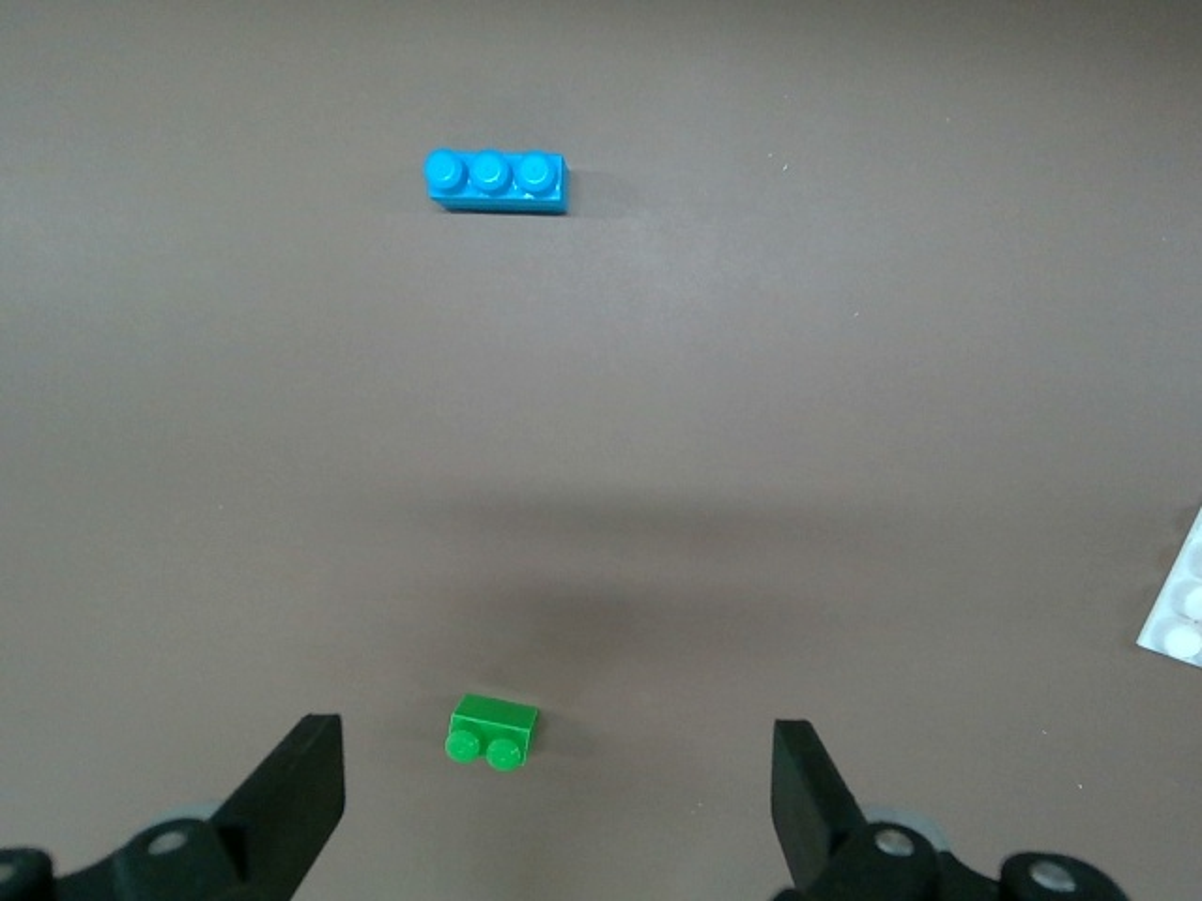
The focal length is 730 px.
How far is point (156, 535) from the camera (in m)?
0.590
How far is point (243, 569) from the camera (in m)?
0.590
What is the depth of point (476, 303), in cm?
55.0
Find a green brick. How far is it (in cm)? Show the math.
Pixel: (493, 731)
Endpoints: (450, 725), (533, 741)
Apparent size = sqrt((533 - 450)**2 + (741 - 725)**2) = 85 px
Physical size ~ 6.5 cm
Depth = focal length * physical size / apparent size = 730 * 6.5 / 85 = 55.8 cm
